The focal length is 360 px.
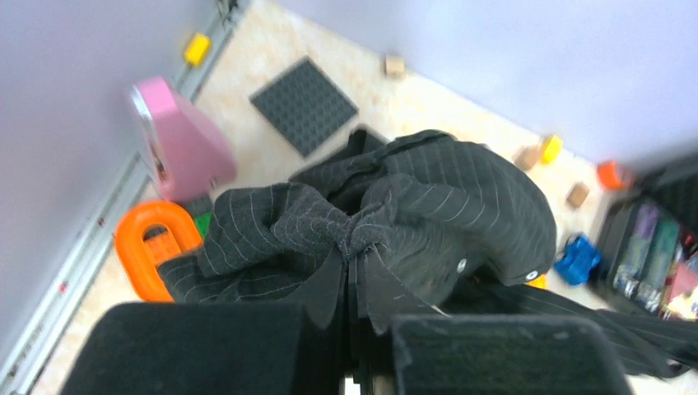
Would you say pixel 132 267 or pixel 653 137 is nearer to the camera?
pixel 132 267

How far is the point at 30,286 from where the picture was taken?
0.436m

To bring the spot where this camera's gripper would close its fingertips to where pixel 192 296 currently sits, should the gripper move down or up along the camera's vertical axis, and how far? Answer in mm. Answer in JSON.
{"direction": "down", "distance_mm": 31}

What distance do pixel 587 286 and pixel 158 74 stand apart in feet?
2.693

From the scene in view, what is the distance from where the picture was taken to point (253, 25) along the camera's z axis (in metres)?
0.596

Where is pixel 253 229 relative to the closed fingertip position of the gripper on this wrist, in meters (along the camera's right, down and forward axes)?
(-0.048, -0.004, 0.019)

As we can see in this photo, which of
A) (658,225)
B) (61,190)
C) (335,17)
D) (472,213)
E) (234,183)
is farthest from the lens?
(658,225)

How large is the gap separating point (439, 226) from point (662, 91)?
1.954 feet

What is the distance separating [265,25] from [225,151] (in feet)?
0.895

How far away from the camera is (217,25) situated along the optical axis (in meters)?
0.617

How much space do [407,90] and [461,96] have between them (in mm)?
114

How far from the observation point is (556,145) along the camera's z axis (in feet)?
2.266

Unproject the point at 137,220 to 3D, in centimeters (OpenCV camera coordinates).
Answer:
(-27.8, 2.9, 45.3)

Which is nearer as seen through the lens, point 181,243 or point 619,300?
point 181,243

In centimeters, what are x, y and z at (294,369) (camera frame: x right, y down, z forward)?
(-0.5, 1.5, 3.1)

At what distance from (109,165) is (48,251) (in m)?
0.131

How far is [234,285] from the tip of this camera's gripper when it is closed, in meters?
0.069

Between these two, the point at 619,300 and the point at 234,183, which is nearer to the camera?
the point at 234,183

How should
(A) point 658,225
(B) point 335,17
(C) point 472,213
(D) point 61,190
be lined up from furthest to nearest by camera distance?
(A) point 658,225 → (B) point 335,17 → (D) point 61,190 → (C) point 472,213

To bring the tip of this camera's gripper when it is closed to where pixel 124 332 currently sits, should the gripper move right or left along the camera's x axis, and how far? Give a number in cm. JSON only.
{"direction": "left", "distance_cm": 2.1}

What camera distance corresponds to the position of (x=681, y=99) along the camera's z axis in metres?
0.544

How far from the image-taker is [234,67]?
1.866ft

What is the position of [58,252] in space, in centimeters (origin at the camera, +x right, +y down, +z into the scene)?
(-38.8, 7.2, 46.1)

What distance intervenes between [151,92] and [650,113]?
0.731 meters

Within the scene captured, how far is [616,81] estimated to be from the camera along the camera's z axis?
0.551 meters

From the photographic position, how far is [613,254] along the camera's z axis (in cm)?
63.9

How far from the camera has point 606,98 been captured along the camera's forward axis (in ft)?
1.921
